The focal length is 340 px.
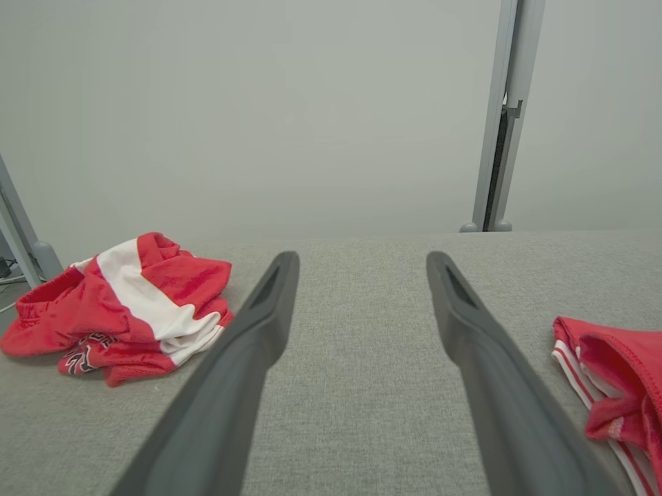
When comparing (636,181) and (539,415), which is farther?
(636,181)

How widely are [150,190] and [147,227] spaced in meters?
0.096

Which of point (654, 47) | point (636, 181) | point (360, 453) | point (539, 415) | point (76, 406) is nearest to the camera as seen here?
point (539, 415)

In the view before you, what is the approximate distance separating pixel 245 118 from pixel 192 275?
0.493 m

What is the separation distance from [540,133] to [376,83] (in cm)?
36.2

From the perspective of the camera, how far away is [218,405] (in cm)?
6.3

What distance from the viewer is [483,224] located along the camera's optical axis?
0.763 metres

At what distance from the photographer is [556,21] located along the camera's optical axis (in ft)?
1.842

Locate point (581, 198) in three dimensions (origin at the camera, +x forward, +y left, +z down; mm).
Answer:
(706, -586, -118)

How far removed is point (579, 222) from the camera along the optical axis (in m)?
0.732

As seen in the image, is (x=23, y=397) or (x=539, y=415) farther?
(x=23, y=397)

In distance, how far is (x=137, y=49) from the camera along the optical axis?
0.673 metres

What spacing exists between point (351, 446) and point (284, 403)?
56 mm

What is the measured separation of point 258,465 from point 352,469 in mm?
54

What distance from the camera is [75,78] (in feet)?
2.333

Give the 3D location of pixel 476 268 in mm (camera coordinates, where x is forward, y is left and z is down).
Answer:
(354, -162, 22)

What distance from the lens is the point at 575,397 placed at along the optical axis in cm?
19.8

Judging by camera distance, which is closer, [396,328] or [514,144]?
[396,328]

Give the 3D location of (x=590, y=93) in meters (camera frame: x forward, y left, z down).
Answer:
(0.605, -0.521, -0.315)

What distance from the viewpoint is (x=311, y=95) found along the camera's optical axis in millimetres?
670

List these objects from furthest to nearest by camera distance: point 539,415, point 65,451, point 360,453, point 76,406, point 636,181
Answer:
point 636,181
point 76,406
point 65,451
point 360,453
point 539,415

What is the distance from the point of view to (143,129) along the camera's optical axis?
741 millimetres

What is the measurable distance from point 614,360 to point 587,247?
261 mm
